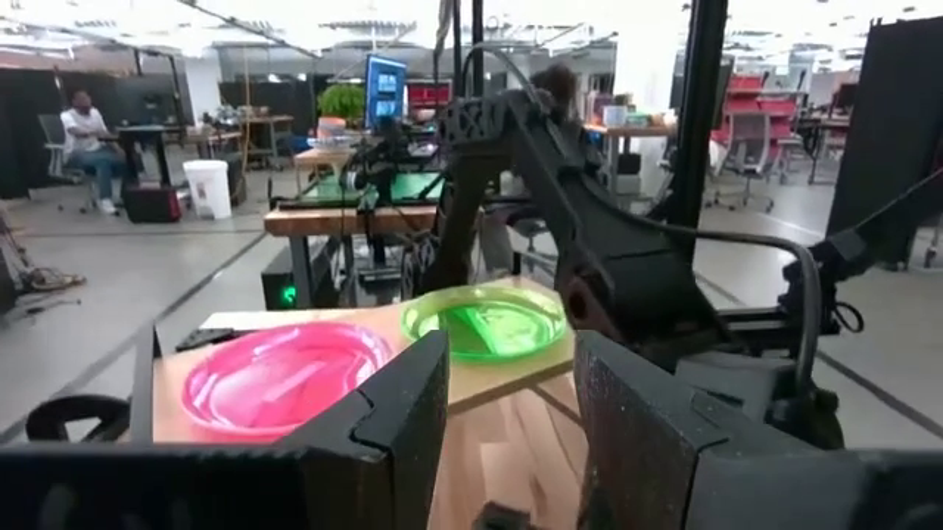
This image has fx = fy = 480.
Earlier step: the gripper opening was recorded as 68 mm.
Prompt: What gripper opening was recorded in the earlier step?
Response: The recorded gripper opening was 68 mm.

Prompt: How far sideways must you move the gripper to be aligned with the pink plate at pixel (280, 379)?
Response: 16.0 centimetres to the left

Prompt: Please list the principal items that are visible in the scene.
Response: Two plates, robot arm, gripper jaws, tables, chairs, white bin, monitor, plant, seated person.

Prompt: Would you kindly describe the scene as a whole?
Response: The photo shows a wooden work surface holding a pink plate and a green plate, viewed between the dark jaws of a gripper. A black robot arm stands over the right side of the surface. Behind it is a large, brightly lit workspace with tables, chairs, equipment and a person seated at the left.

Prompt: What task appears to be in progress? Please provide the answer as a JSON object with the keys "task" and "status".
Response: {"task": "tabletop manipulation involving plates", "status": "gripper open and apparently empty"}

